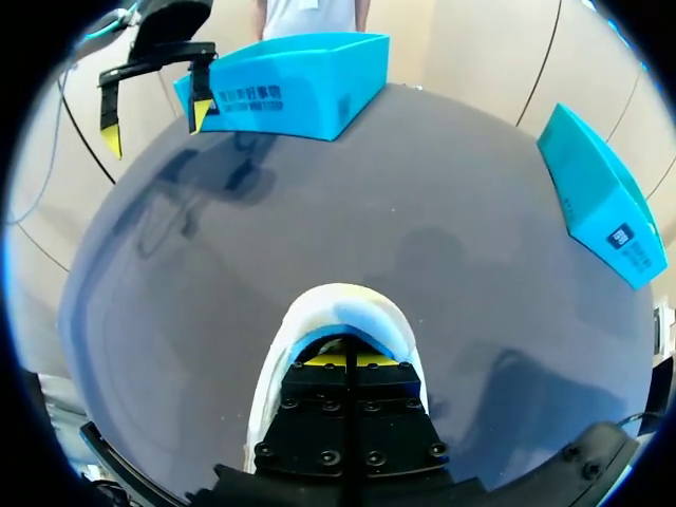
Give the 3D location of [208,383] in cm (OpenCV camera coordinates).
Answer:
(-13.6, 11.7, 15.2)

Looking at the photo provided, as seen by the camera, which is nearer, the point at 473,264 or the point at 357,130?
the point at 473,264

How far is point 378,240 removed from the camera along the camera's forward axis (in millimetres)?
219

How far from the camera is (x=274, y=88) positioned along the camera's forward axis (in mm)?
229

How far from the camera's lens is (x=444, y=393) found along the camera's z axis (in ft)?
0.506

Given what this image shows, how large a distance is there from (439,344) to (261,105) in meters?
0.389

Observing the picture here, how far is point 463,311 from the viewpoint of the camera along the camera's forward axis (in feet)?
0.612

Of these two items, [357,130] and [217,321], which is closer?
[217,321]

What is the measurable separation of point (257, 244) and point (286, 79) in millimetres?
223

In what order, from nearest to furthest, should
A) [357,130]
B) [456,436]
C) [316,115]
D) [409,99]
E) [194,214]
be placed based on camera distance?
1. [456,436]
2. [194,214]
3. [316,115]
4. [357,130]
5. [409,99]

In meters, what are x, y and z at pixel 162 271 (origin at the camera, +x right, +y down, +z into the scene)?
(-0.238, 0.015, 0.201)

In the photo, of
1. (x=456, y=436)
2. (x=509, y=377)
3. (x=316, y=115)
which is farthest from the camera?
(x=316, y=115)

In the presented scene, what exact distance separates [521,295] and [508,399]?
113 mm

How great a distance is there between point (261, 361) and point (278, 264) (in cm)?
9.3

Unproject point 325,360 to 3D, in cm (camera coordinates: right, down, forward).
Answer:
(-1.1, 4.2, 8.7)

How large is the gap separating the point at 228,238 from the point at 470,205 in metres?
0.289

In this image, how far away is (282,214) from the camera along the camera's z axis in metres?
0.233

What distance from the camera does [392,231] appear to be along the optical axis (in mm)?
223

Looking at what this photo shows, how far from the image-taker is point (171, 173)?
0.285 metres

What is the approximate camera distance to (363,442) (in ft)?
0.152

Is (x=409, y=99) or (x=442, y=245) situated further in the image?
(x=409, y=99)

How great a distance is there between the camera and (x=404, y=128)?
31.5 cm

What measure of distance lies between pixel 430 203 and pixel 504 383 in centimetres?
21.3
